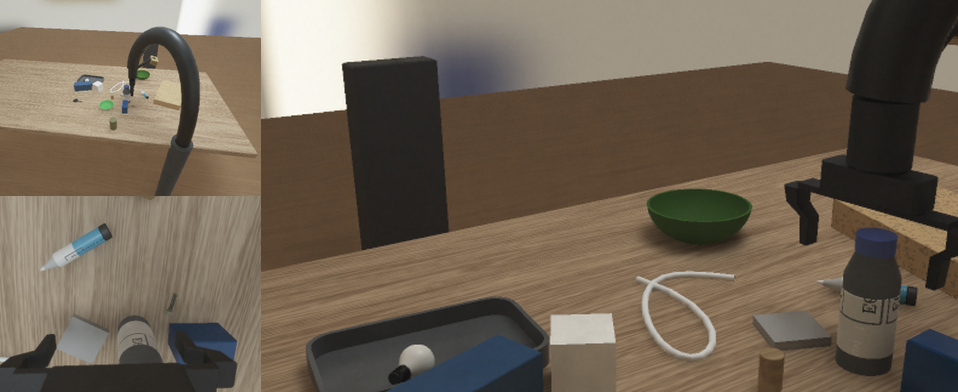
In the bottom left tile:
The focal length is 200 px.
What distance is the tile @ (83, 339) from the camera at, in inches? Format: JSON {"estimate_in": 10.1}
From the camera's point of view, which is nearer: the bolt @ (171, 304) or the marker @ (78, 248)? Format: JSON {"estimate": "marker"}
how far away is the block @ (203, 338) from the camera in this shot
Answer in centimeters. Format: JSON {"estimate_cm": 23.3}
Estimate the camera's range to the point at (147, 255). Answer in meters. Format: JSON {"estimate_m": 0.236}
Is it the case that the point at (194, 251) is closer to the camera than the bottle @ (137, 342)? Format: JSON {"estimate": false}
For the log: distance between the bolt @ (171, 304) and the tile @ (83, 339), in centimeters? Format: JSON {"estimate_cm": 11.7}
